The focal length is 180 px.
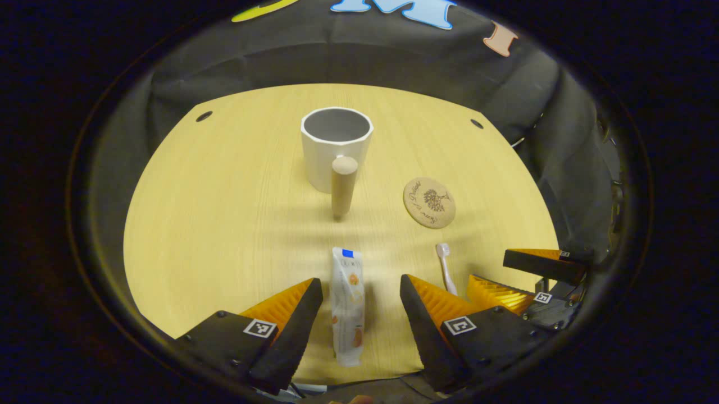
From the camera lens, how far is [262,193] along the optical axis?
215 mm

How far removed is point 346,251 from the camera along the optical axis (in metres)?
0.189

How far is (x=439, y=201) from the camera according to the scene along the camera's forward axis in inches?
10.09

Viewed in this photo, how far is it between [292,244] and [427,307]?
6.28 inches

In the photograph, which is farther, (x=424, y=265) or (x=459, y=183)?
(x=459, y=183)

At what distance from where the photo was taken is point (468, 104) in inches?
19.93

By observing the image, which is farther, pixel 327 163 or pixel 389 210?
pixel 389 210

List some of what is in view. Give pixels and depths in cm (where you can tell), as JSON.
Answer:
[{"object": "wooden table", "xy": [214, 224], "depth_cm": 18.1}, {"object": "white toothpaste tube", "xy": [347, 306], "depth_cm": 15.5}, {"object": "wooden handle", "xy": [342, 187]}, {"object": "white cup", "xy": [336, 147], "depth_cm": 15.4}]

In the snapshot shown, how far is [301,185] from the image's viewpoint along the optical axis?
0.233 meters

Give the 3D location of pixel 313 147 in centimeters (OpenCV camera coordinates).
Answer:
(-4.4, -6.6, 16.0)

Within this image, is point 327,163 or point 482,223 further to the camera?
point 482,223

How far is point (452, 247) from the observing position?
22.5 centimetres

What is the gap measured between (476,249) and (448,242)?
5.8 cm

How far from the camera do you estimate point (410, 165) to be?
0.926 ft

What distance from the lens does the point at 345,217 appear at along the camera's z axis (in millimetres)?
223

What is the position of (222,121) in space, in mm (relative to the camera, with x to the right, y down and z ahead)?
(-320, -229, 277)

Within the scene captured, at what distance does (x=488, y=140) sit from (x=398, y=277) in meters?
0.495

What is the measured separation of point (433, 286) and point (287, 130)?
33.3 cm
